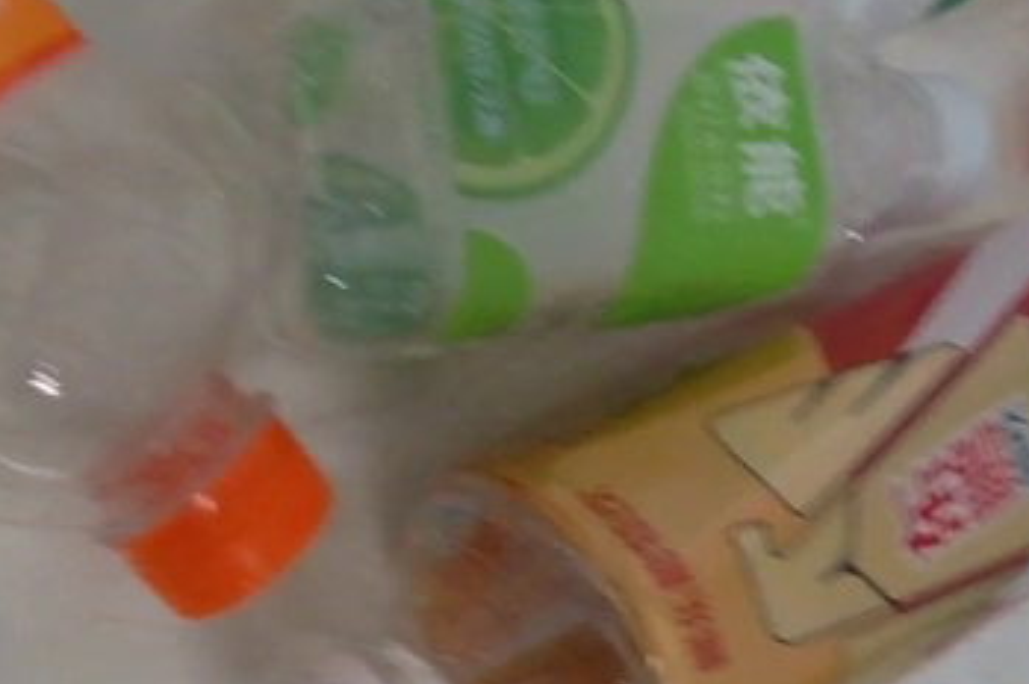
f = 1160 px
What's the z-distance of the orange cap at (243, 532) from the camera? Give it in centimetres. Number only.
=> 15.8
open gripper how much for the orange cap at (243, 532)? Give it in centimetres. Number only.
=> 1.7
